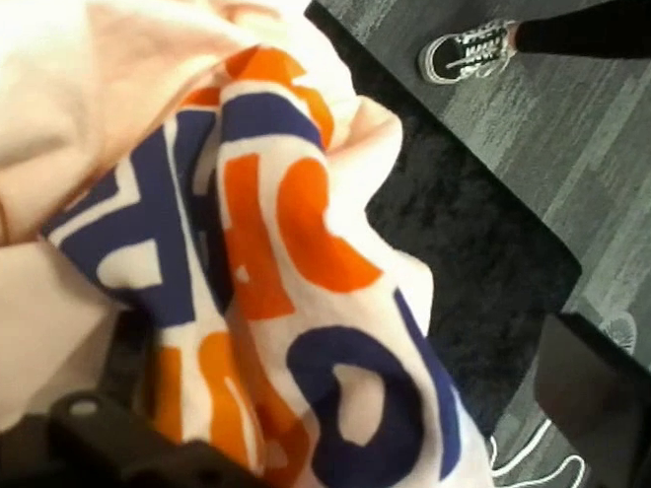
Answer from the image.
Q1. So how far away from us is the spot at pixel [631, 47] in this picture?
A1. 44.6 inches.

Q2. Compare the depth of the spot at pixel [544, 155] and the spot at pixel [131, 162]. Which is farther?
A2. The spot at pixel [544, 155].

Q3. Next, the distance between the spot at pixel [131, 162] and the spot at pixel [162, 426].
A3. 2.2 inches.

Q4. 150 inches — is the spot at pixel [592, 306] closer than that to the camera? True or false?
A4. True.

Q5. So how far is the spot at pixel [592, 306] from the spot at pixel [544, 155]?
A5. 17.8 inches.

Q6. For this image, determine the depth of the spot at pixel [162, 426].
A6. 5.5 inches.

